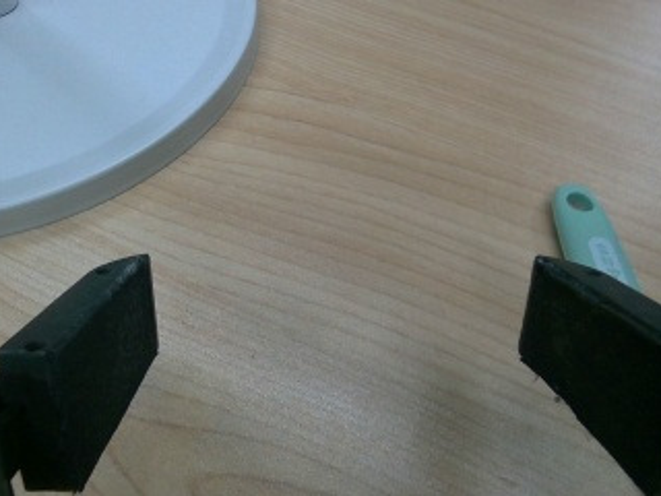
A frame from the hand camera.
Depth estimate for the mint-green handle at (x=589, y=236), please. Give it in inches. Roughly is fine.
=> Approx. 5 inches.
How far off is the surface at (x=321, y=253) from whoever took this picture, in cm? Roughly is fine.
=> Approx. 14 centimeters.
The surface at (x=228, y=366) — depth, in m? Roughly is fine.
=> Approx. 0.12 meters.
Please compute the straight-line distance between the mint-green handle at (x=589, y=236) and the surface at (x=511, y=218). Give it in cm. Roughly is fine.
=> Approx. 2 centimeters.
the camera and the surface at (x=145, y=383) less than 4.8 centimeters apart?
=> No.
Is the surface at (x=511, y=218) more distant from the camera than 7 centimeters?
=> Yes.
